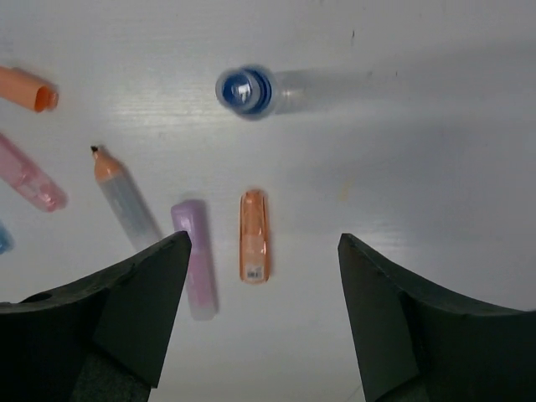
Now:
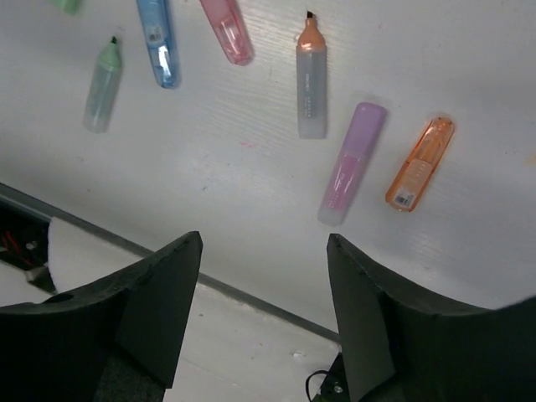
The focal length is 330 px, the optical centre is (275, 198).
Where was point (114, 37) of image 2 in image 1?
out of view
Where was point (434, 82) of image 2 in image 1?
[228, 164]
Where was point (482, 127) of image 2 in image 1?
[288, 185]
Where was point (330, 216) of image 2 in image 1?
[203, 311]
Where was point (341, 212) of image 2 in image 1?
[210, 304]
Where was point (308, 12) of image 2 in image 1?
[92, 147]
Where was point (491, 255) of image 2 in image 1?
hidden
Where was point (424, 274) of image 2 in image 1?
[314, 328]
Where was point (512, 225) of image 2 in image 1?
hidden
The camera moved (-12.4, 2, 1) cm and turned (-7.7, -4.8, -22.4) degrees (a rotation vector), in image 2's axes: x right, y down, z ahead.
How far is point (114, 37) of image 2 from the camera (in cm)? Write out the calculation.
Same point in image 1: out of view, so can't triangulate
Estimated depth ≈ 32.0 cm
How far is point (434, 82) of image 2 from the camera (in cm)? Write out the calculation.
Same point in image 1: (228, 164)
Lens distortion: small
Corrected for the turn = (228, 164) rotated by (7.7, 4.8, 22.4) degrees = (280, 109)
Disparity in x = 280 - 434 = -154 px
Pixels from centre = 280 - 275 = 5 px
Depth = (focal length × move right - pixels from centre × move ahead) / disparity = (330 × (-12.4) - 5 × 1) / (-154) = (-4092 - 5) / (-154) = -4097 / (-154) = 26.6 cm
